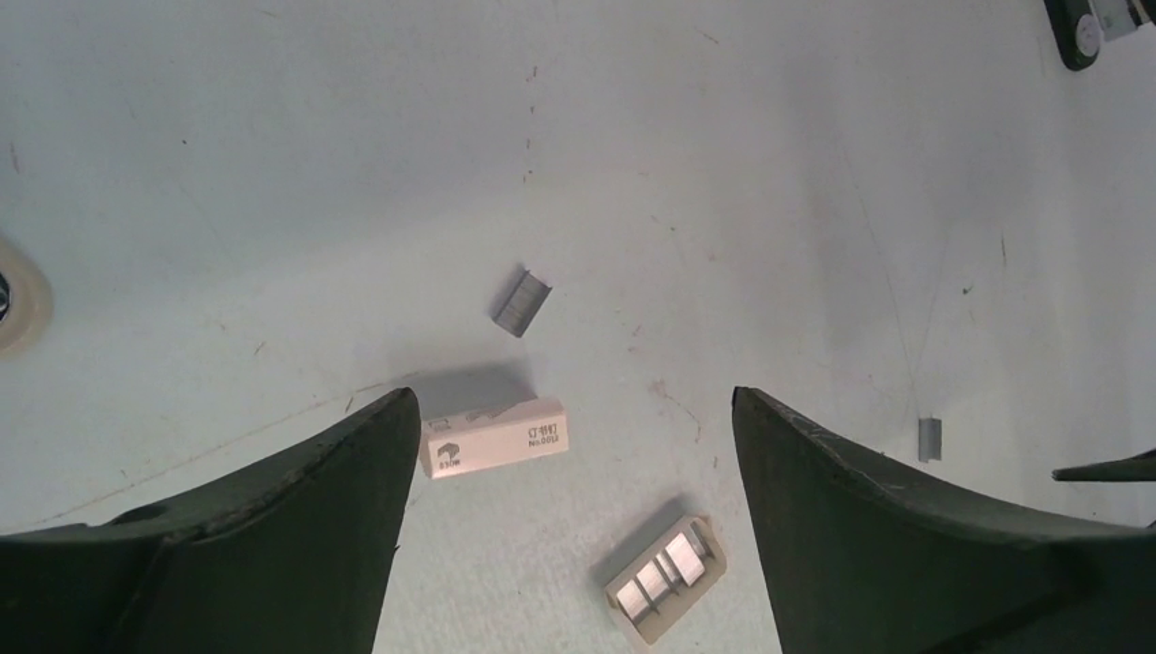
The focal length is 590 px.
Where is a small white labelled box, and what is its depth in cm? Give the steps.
Pixel: (503, 435)
Edge pixels: (487, 409), (498, 464)
Size in pixels = √((498 - 487)² + (464 - 409)²) = 56 px
Actual size ≈ 2.1 cm
Distance from the camera = focal length · actual size / size in pixels = 590 · 2.1 / 56 = 22.1 cm
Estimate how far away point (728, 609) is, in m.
0.30
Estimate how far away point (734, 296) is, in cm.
29.7
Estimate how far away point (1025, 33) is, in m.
0.39
